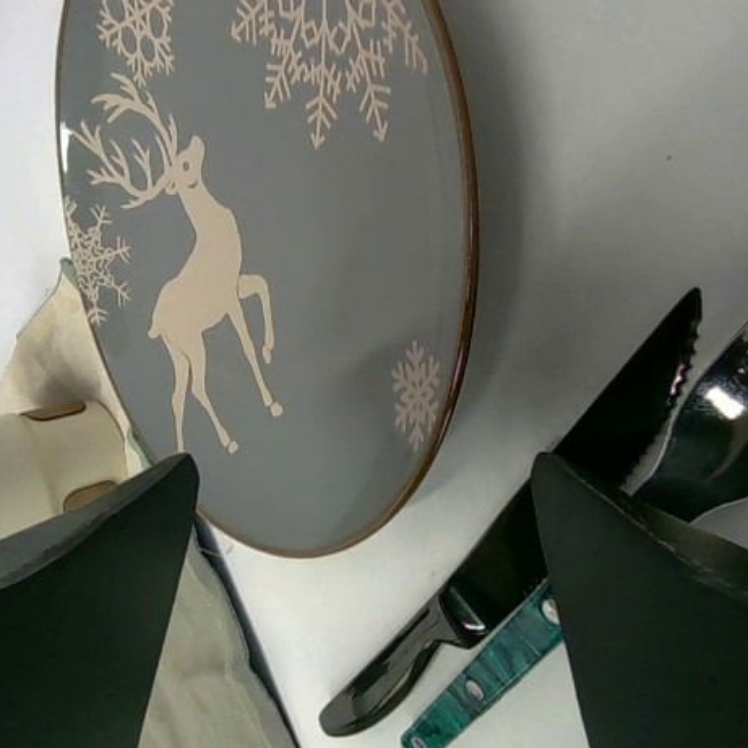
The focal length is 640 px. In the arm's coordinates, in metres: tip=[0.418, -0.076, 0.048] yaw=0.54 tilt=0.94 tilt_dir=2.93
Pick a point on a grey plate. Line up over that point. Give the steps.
Grey plate: pixel (266, 166)
Spot straight below the gripper: (406, 454)
Gap right in the image ~ -0.065 m
Gap up in the image ~ 0.072 m
Image right, in the arm's axes = (cos(yaw), sin(yaw)) = (cos(0.54), sin(0.54)) = (0.858, 0.514)
Image up, in the arm's axes = (-sin(yaw), cos(yaw)) = (-0.514, 0.858)
Move = gap right * image right + gap up * image up = -0.065 * (0.858, 0.514) + 0.072 * (-0.514, 0.858) = (-0.093, 0.028) m
New position = tip + move = (0.418, -0.076) + (-0.093, 0.028) = (0.325, -0.048) m
Length of the move = sqrt((-0.093)**2 + 0.028**2) = 0.097 m
Lined up to begin with (within 0.02 m)? 0.097 >= 0.02, so no
